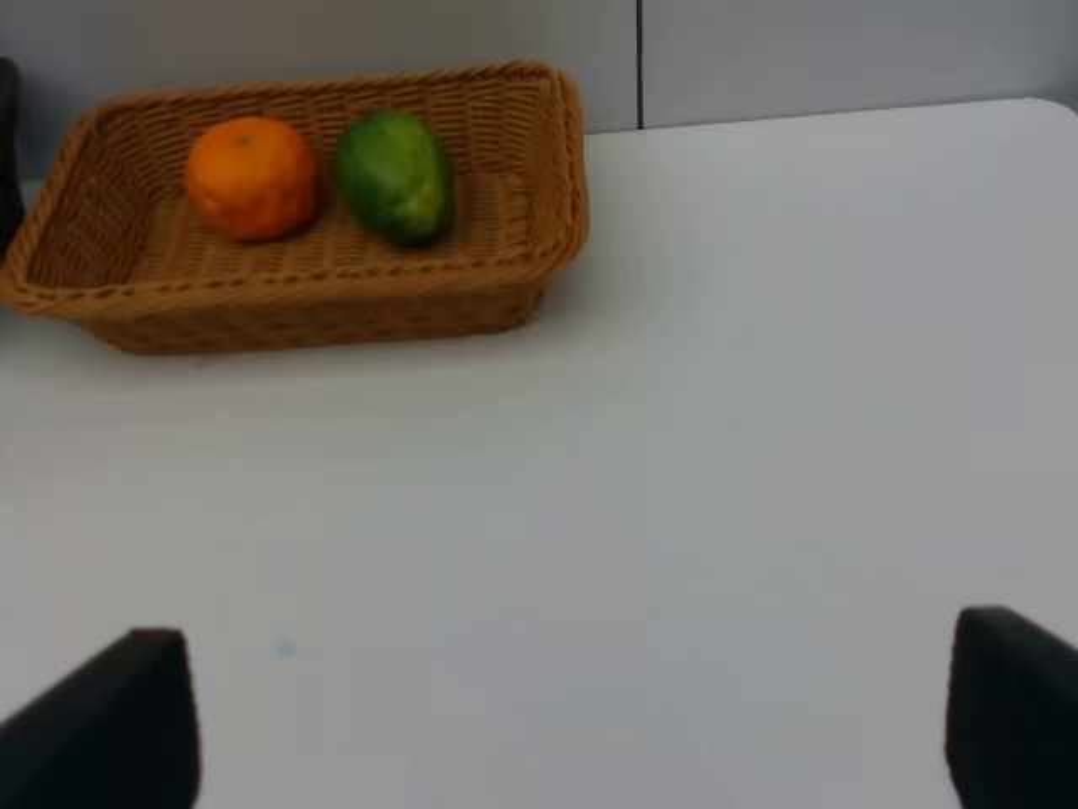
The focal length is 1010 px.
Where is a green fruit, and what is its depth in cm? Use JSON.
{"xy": [394, 169], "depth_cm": 55.4}
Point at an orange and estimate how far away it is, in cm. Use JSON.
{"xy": [253, 167], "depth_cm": 57.1}
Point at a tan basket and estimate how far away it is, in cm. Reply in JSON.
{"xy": [113, 253], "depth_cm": 59.0}
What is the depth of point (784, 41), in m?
0.633
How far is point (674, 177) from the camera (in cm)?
63.4
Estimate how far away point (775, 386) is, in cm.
50.7
